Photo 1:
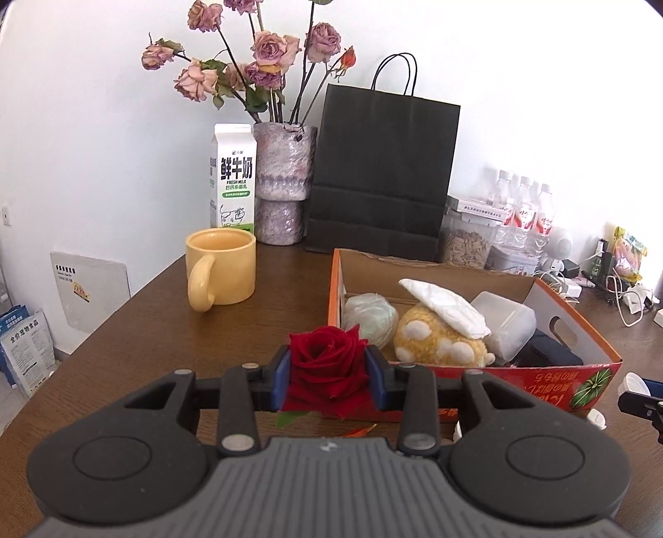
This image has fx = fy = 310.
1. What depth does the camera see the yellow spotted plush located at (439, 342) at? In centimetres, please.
28.0
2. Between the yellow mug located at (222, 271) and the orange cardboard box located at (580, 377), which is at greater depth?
yellow mug
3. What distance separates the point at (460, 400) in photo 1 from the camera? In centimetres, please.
8.9
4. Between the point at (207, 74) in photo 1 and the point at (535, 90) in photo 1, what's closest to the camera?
point at (207, 74) in photo 1
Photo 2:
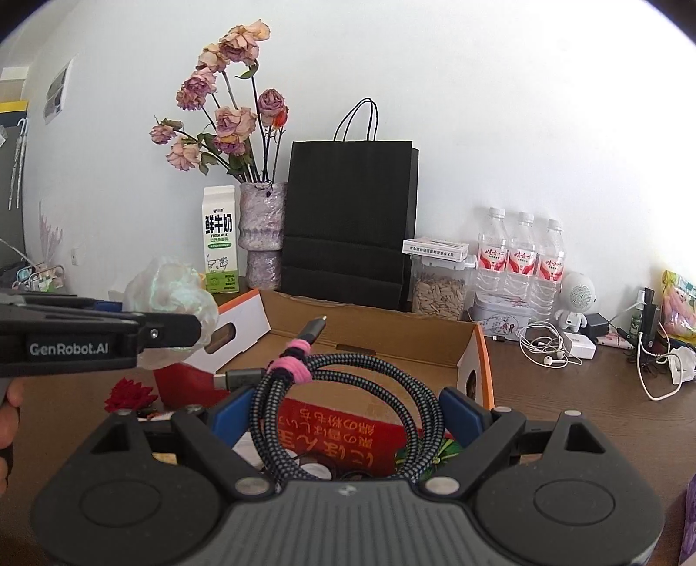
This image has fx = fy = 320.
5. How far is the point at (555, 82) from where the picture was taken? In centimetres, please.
44.1
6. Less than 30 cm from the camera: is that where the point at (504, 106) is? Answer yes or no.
no
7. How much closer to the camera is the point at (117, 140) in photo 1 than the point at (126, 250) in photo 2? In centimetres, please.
36.9
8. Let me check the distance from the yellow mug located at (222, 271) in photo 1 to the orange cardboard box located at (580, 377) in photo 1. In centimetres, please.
41.2
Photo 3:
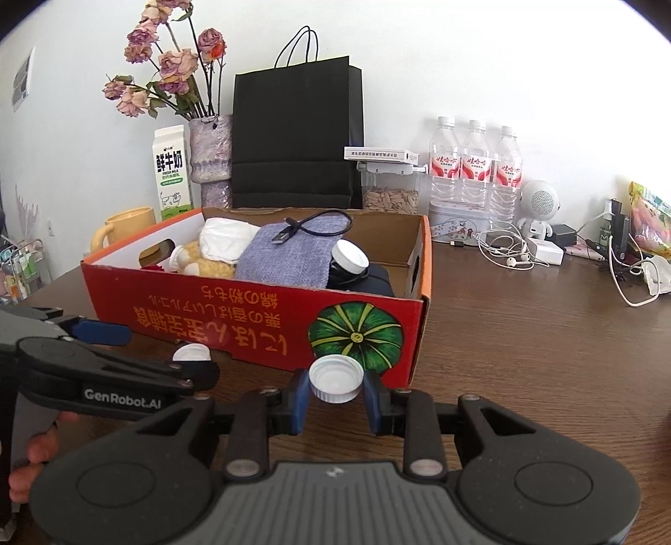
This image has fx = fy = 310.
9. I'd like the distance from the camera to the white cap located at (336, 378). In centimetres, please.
15.0
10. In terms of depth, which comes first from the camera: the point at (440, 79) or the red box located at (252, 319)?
red box located at (252, 319)
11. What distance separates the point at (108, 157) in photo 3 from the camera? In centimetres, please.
77.9
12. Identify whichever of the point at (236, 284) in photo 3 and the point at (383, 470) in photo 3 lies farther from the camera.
point at (236, 284) in photo 3
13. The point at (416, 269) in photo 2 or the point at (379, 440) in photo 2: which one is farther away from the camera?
point at (416, 269) in photo 2
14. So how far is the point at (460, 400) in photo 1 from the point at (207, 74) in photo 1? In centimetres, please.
52.4
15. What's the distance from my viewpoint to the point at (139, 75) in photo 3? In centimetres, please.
61.0
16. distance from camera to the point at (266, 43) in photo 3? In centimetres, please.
51.5
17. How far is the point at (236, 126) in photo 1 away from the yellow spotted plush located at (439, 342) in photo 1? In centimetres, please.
47.9
